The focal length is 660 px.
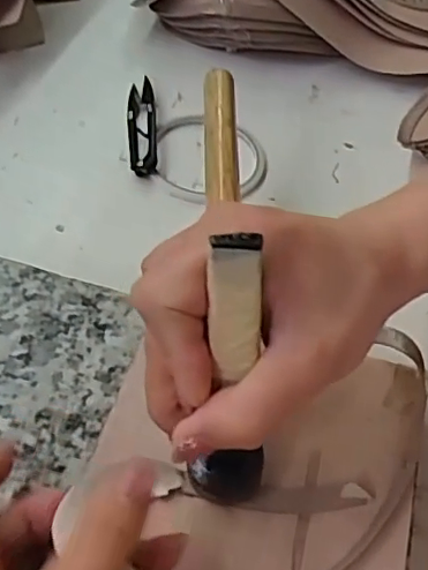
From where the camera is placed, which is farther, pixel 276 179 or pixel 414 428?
pixel 276 179

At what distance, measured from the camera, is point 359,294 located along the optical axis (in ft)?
0.767

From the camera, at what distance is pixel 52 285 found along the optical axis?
359 mm

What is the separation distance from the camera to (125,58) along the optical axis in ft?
1.750

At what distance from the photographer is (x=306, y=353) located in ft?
0.741

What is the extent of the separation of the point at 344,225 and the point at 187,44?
1.160ft

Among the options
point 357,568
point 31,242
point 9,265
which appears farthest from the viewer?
point 31,242

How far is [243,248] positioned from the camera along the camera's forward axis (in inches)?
8.25

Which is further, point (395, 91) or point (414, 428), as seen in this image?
point (395, 91)

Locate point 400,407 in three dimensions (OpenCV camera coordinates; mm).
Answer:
(96, 63, 333)

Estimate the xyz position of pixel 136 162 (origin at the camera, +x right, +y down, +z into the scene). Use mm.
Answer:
(-52, -83, 449)

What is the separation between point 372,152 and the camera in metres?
0.491

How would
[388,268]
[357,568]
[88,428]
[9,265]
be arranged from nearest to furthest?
[388,268]
[357,568]
[88,428]
[9,265]

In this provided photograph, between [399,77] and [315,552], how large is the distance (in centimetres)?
40.0

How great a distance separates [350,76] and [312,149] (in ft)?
0.309

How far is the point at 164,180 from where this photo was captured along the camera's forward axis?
0.447 meters

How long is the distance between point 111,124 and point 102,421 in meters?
0.248

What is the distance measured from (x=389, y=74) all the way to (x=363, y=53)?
1.09 inches

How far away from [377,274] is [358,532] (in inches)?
5.03

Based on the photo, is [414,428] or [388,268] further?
[414,428]

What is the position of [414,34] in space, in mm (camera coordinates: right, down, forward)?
(172, -215, 550)

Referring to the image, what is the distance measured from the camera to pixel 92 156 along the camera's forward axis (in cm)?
46.3

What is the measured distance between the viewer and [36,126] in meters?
0.478
